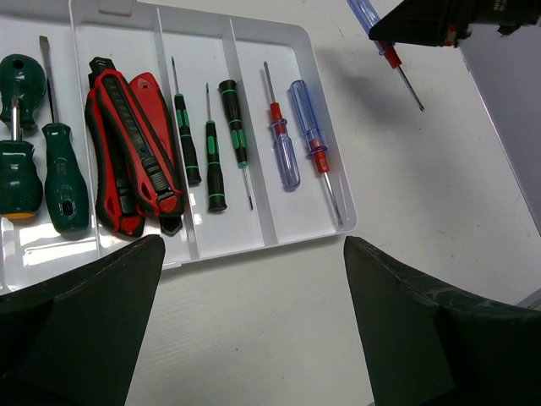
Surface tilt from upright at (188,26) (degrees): 4 degrees
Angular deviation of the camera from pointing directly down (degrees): 29 degrees
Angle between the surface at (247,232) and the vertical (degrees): 88 degrees
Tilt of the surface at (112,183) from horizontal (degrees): 2 degrees
